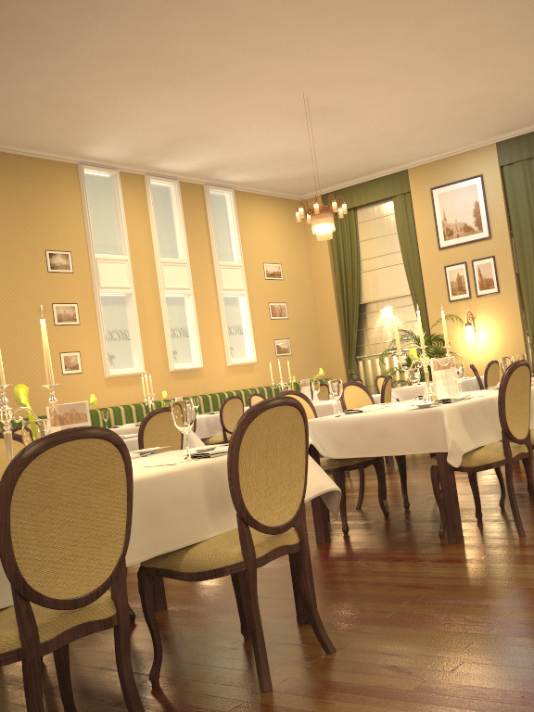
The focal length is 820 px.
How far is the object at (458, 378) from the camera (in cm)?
512.1
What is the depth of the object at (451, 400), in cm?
495.0
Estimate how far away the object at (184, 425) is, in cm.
306.8
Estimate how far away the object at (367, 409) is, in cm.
526.8
